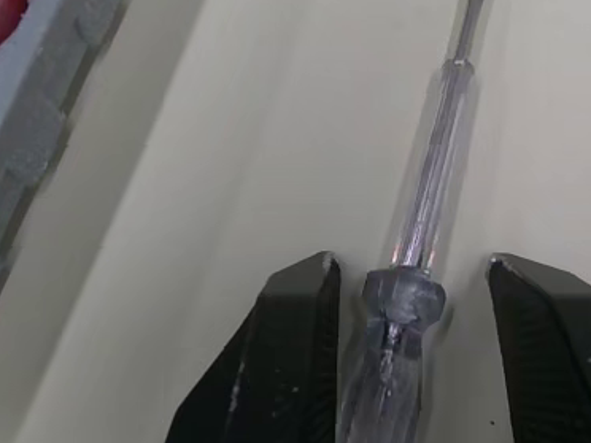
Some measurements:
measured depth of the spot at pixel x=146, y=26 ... 0.11 metres
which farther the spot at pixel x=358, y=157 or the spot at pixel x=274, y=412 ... the spot at pixel x=358, y=157
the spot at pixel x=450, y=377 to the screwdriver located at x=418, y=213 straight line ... 0.03 metres
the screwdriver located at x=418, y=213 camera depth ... 0.10 metres
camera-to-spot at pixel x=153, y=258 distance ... 0.10 metres
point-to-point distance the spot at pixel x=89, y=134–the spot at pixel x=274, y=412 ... 0.06 metres
